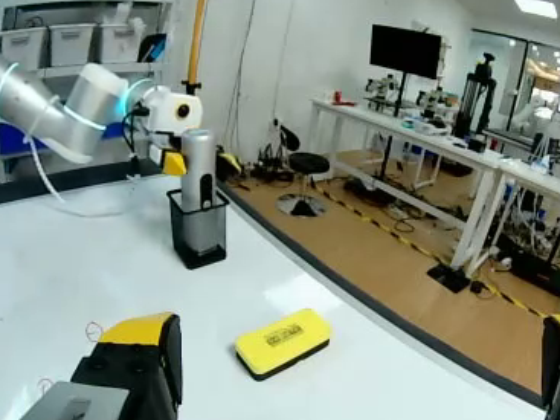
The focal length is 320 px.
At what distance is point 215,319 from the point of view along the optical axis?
0.392m

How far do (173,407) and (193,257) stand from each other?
0.408 metres

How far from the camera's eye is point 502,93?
4298 mm

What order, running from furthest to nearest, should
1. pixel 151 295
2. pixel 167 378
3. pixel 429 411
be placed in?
pixel 151 295
pixel 429 411
pixel 167 378

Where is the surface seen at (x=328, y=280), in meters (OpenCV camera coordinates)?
(0.071, 0.107, 0.480)

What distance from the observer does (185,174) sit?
43.8cm

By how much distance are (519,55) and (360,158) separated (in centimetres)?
358.5

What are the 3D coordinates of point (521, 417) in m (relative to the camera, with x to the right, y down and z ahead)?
(0.248, 0.252, 0.232)

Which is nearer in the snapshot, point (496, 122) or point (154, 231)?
point (154, 231)

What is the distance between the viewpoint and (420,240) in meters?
2.112

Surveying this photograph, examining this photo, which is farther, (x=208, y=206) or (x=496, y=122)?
(x=496, y=122)

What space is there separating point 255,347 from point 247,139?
2.708 metres

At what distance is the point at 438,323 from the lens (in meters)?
1.399

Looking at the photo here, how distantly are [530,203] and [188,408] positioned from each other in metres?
3.094

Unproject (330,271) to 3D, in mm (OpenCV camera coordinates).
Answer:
(78, 98, 504)

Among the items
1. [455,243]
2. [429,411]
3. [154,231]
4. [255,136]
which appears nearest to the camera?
[429,411]

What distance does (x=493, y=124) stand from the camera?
14.964 ft

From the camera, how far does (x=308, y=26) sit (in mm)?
2724

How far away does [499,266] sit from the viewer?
1.808 metres

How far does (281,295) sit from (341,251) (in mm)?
1573

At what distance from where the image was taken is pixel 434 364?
32.9 cm

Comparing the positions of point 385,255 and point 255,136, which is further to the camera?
point 255,136

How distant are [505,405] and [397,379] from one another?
0.454 feet
